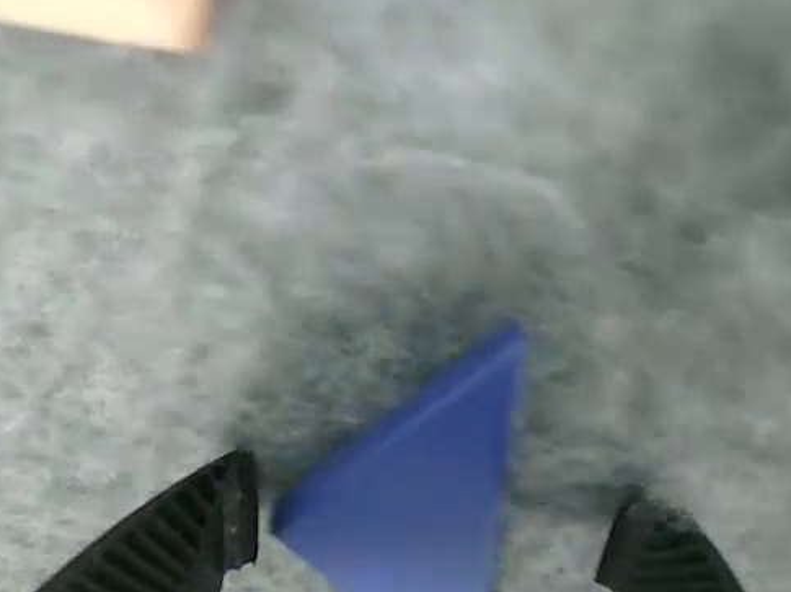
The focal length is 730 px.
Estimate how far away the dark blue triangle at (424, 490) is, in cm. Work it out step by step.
True size ≈ 2.9 cm
Endpoints: (311, 469), (499, 504)
Apparent size = √((499 − 311)² + (504 − 469)²) = 191 px
Depth = focal length × true size ÷ apparent size = 730 × 2.9 ÷ 191 = 11.1 cm
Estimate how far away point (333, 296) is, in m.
0.105
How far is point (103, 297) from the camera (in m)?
0.107
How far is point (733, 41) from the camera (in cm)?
8.7
